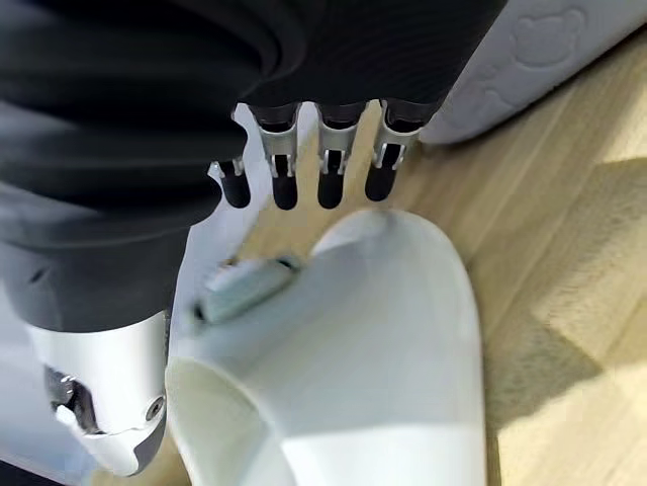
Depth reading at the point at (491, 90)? 17.3 cm.
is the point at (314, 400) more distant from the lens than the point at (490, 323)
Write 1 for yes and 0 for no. 0
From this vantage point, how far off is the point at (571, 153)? 13.9 cm.
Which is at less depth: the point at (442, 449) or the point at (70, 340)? The point at (70, 340).
